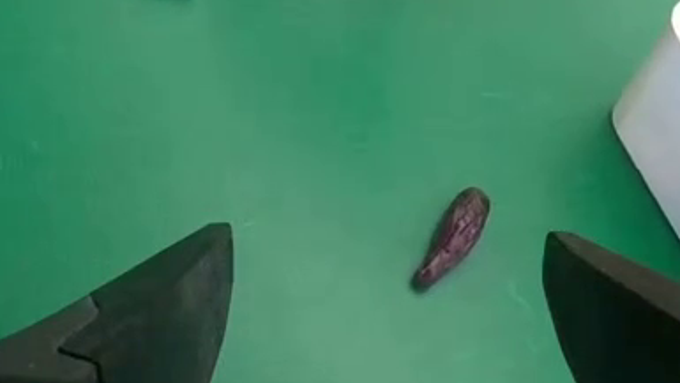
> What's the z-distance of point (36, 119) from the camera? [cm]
31
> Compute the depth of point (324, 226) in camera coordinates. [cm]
30
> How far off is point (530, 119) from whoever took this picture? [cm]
34
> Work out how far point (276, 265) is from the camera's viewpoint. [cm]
29
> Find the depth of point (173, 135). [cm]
31
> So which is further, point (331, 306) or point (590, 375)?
point (331, 306)
